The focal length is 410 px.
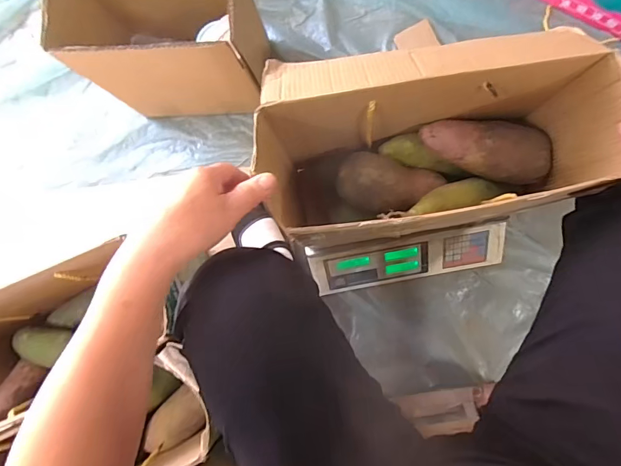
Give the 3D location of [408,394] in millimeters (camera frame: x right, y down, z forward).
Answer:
(176, 285, 724)

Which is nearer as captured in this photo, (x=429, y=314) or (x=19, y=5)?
(x=429, y=314)

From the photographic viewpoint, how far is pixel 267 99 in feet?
1.325

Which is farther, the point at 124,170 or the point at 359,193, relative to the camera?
the point at 124,170

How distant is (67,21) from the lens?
0.614 meters

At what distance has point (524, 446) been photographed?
0.395 m

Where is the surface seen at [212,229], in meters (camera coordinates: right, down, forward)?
(-0.077, -0.003, 0.331)

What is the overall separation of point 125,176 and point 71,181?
0.365ft

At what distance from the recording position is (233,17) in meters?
0.549

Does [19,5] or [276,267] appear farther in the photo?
[19,5]

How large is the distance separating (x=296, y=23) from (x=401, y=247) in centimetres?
50.5

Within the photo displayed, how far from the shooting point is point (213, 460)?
1.661 feet

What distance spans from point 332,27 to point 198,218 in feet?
2.065

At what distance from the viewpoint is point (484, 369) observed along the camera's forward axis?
71.0 centimetres

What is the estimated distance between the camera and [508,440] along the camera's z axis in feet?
1.342

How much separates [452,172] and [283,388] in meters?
0.373

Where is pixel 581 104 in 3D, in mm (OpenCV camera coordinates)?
(317, -150, 448)

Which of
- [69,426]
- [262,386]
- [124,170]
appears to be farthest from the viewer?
[124,170]

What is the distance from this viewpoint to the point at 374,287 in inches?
29.29

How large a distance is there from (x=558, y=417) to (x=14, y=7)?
1.168 meters

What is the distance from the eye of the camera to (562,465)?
0.372 m

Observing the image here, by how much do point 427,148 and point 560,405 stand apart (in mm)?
335

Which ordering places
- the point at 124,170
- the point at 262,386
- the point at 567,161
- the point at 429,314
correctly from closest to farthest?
the point at 262,386
the point at 567,161
the point at 429,314
the point at 124,170
